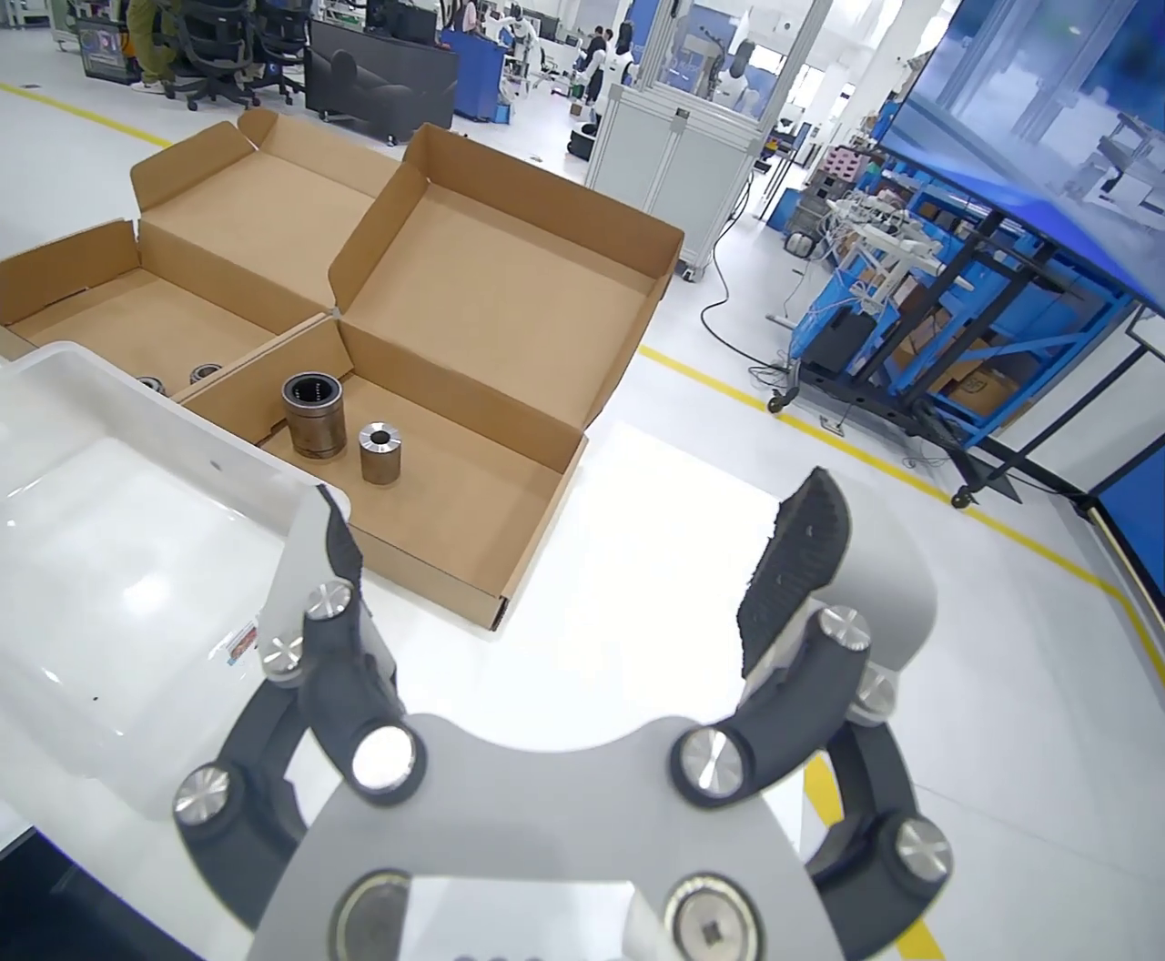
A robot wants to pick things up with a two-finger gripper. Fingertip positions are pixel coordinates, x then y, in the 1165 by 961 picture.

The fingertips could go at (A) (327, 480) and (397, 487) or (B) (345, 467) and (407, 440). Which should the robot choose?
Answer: B

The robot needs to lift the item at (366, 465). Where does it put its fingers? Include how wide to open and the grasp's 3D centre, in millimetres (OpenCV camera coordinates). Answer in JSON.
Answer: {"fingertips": [[349, 460], [411, 456]], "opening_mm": 56, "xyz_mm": [-184, -4, 424]}

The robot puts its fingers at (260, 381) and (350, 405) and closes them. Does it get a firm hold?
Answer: No

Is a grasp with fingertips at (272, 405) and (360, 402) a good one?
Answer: Yes

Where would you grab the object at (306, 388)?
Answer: [[274, 420], [356, 408]]

